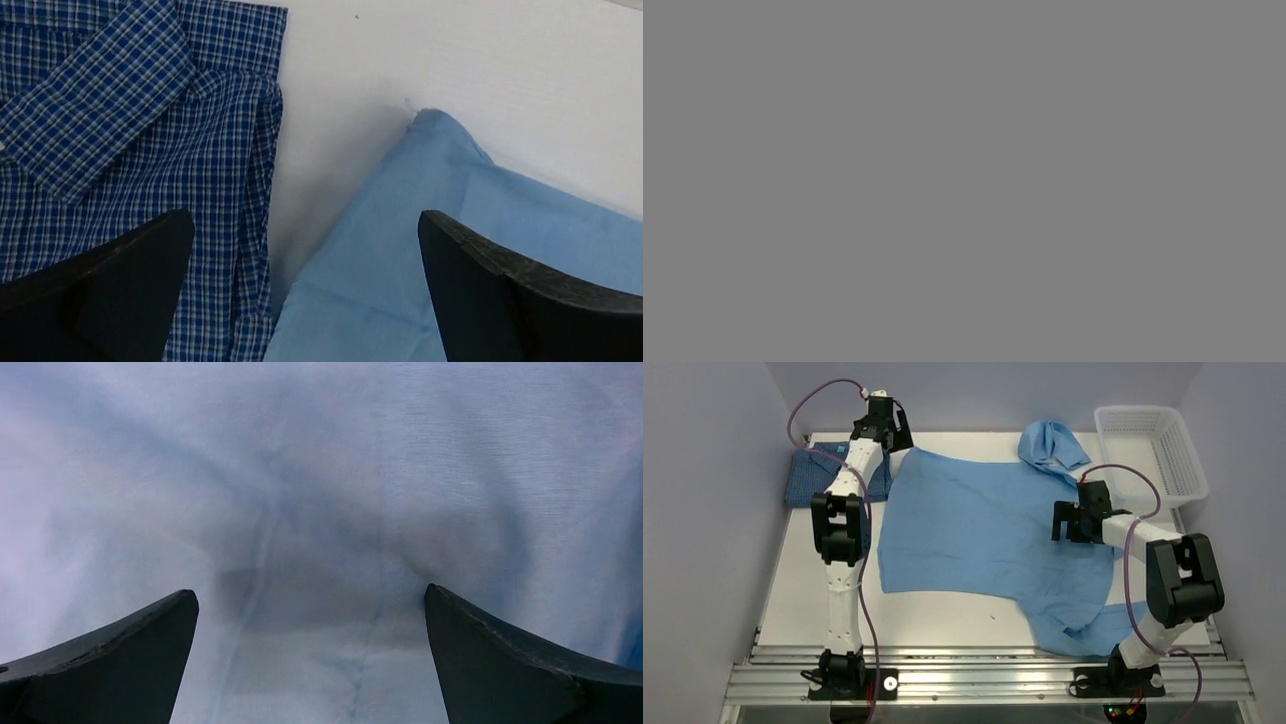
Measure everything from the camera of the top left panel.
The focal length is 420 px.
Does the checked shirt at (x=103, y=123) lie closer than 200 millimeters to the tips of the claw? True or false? True.
